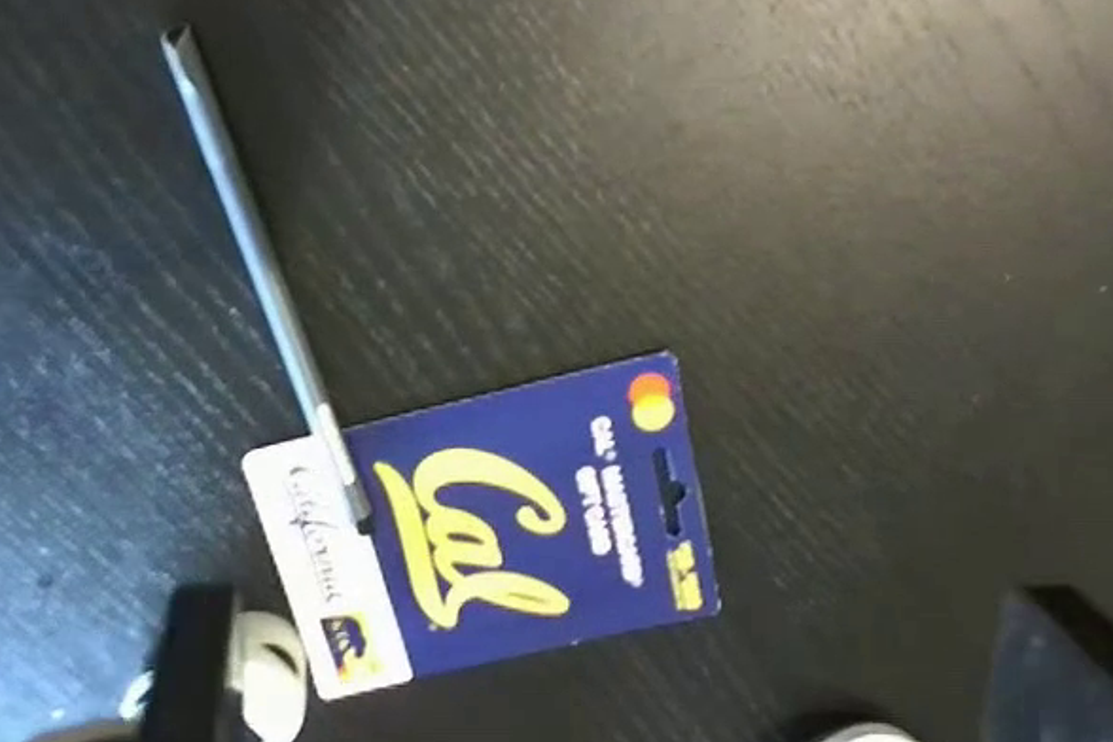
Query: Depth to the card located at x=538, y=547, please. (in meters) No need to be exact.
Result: Roughly 0.44 m.
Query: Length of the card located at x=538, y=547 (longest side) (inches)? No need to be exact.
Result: Roughly 5 in.
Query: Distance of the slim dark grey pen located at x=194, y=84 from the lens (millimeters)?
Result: Roughly 378 mm.
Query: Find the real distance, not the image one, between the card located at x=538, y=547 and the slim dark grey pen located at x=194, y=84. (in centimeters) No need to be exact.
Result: Roughly 18 cm.
